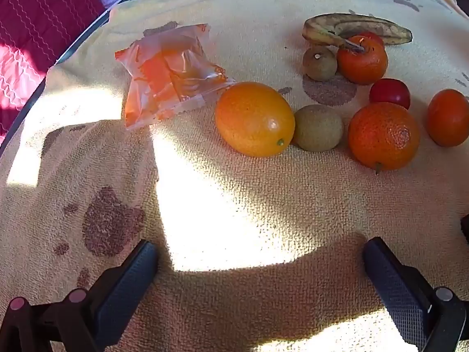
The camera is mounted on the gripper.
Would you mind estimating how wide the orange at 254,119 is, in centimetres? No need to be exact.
4 centimetres

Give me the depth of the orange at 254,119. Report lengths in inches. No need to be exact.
5 inches

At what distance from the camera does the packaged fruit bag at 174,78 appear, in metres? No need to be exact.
0.13 metres

